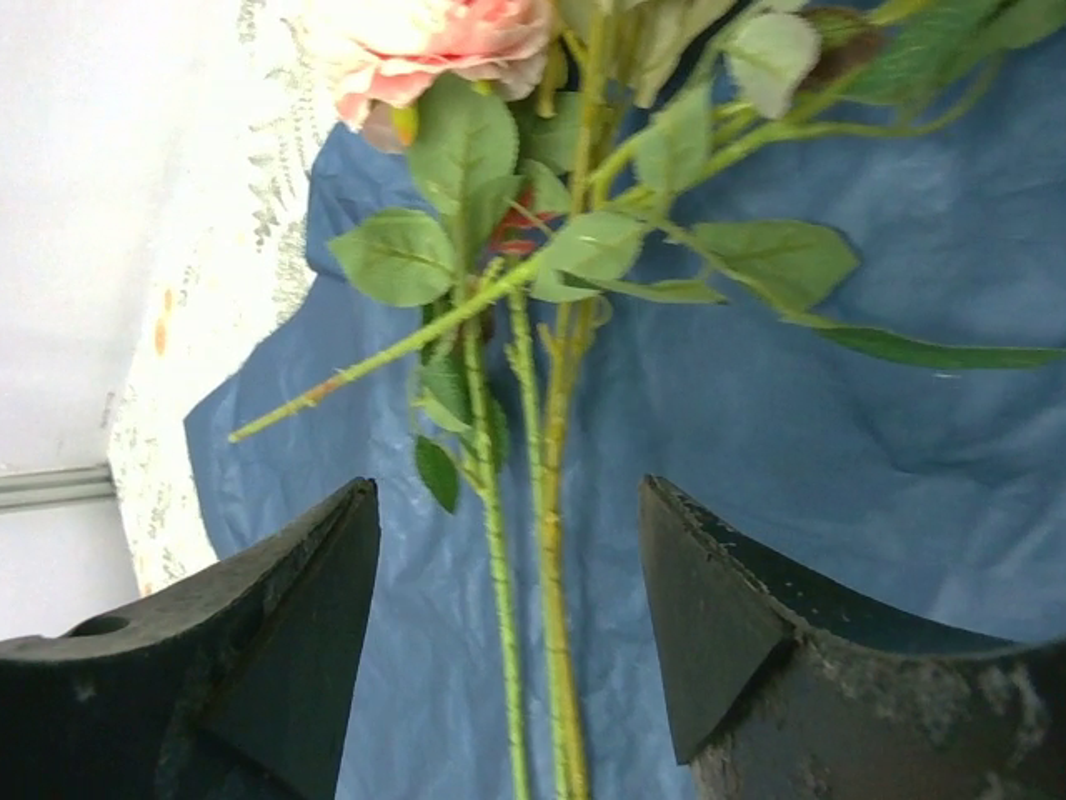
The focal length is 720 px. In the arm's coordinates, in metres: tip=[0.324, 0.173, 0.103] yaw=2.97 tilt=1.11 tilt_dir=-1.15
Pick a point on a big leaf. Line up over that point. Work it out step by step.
Big leaf: pixel (393, 254)
Spot straight below the gripper: (744, 462)
Offset right in the picture ≈ -0.091 m
Offset up in the picture ≈ 0.066 m
Picture right, in the arm's axes = (cos(yaw), sin(yaw)) = (cos(2.97), sin(2.97)) = (-0.985, 0.171)
Picture up, in the arm's axes = (-sin(yaw), cos(yaw)) = (-0.171, -0.985)
Move = offset right × picture right + offset up × picture up = -0.091 × (-0.985, 0.171) + 0.066 × (-0.171, -0.985) = (0.078, -0.081) m
New position = tip + move = (0.324, 0.173) + (0.078, -0.081) = (0.402, 0.092) m
Distance to move = √(0.078² + (-0.081)²) = 0.112 m
Lined up before moving (within 0.02 m)? 0.112 ≥ 0.02, so no
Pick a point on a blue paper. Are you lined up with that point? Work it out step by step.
Blue paper: pixel (991, 495)
Spot straight below the gripper: (744, 462)
Offset right in the picture ≈ 0.061 m
Offset up in the picture ≈ -0.003 m
Picture right, in the arm's axes = (cos(yaw), sin(yaw)) = (cos(2.97), sin(2.97)) = (-0.985, 0.171)
Picture up, in the arm's axes = (-sin(yaw), cos(yaw)) = (-0.171, -0.985)
Move = offset right × picture right + offset up × picture up = 0.061 × (-0.985, 0.171) + (-0.003) × (-0.171, -0.985) = (-0.060, 0.013) m
New position = tip + move = (0.324, 0.173) + (-0.060, 0.013) = (0.264, 0.186) m
Distance to move = √((-0.060)² + 0.013²) = 0.061 m
Lined up (within 0.02 m)? 0.061 ≥ 0.02, so no
